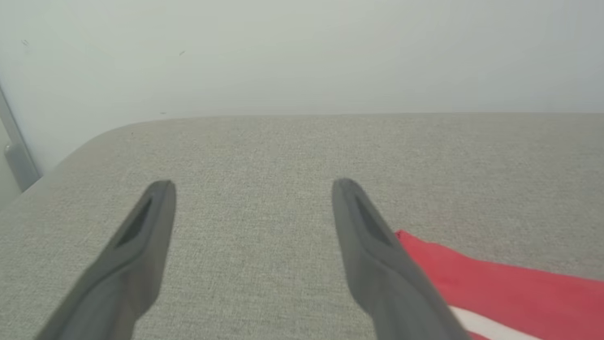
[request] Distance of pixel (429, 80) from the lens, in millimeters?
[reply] 634
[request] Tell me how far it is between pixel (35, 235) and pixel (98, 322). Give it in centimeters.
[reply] 32.9
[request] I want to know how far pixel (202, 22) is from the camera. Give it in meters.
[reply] 0.632
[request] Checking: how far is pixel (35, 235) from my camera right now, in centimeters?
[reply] 32.7
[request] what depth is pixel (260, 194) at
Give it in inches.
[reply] 13.6
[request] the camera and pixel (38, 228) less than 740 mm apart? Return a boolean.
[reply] True
